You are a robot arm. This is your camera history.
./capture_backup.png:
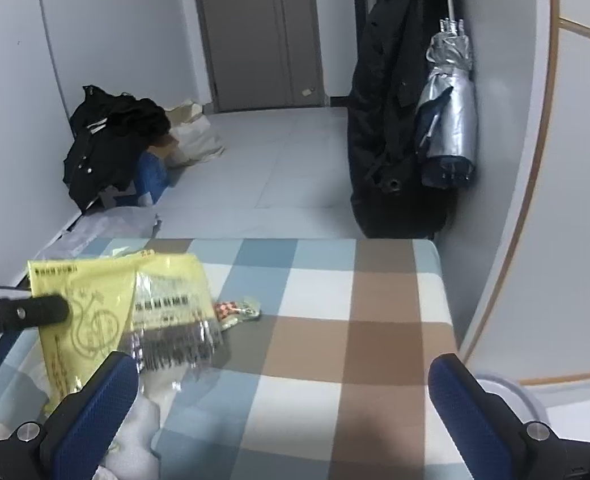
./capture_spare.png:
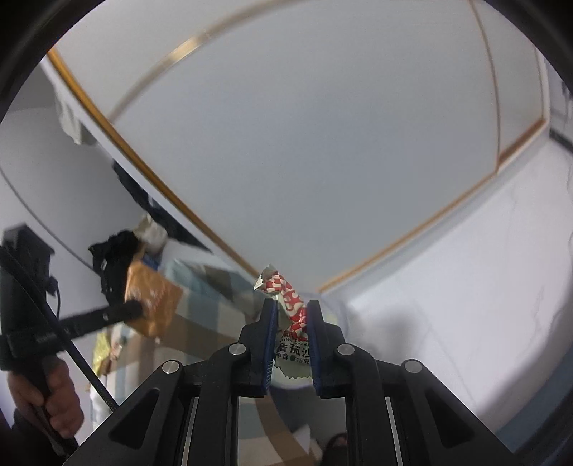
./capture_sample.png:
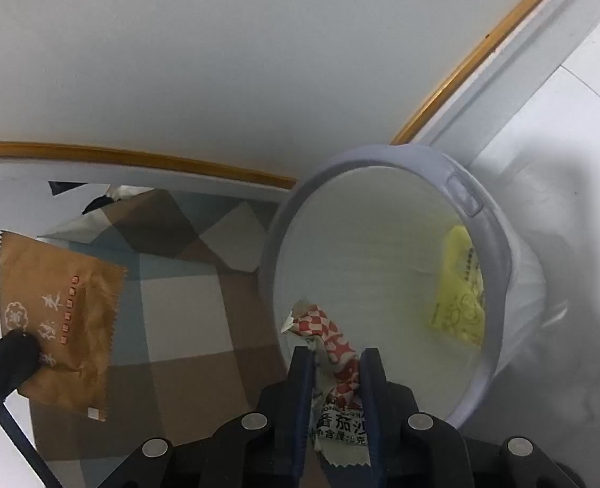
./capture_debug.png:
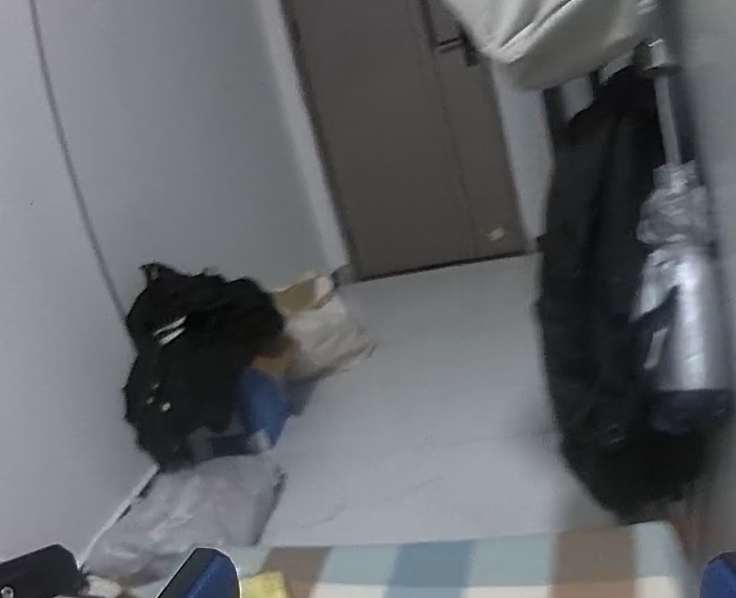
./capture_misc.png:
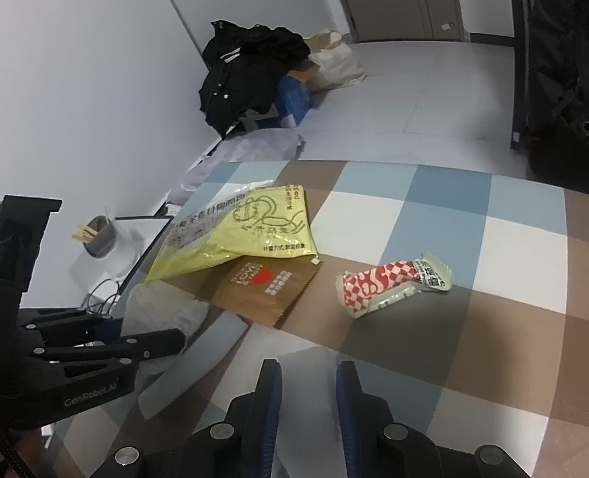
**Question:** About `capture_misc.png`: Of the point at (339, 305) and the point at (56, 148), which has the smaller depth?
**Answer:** The point at (339, 305)

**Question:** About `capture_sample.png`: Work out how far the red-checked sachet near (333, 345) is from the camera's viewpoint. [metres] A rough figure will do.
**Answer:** 0.12 m

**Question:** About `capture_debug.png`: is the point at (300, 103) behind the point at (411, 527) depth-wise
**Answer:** Yes

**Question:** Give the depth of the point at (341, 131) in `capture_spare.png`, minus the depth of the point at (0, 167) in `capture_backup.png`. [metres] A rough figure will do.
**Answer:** -0.55 m

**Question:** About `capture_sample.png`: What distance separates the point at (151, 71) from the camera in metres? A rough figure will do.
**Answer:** 0.16 m

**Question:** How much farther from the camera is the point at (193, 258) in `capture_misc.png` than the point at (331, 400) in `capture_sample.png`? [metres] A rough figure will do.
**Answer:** 0.12 m

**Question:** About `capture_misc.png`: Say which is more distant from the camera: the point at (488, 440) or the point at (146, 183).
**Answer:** The point at (146, 183)

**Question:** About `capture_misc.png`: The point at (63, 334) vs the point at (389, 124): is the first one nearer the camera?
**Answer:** Yes

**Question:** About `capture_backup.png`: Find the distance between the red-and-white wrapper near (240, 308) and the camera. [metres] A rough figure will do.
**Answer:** 0.30 m

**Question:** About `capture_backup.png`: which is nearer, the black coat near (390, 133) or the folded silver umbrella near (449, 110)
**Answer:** The folded silver umbrella

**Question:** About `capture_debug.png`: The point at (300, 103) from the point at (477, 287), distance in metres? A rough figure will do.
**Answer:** 1.17 m

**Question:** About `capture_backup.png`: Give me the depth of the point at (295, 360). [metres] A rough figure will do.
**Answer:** 0.26 m

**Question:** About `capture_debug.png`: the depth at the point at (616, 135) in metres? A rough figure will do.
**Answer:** 0.46 m

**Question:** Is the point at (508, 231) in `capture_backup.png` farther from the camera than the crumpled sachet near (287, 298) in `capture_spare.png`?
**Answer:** Yes

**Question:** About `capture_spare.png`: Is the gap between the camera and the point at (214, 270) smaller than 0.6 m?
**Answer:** Yes

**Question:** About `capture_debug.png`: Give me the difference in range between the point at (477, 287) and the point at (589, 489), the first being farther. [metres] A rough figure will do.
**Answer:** 1.66 m

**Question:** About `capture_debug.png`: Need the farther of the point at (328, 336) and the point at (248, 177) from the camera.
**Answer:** The point at (248, 177)

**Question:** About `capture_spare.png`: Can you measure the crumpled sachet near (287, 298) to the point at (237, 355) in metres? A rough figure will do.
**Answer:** 0.05 m

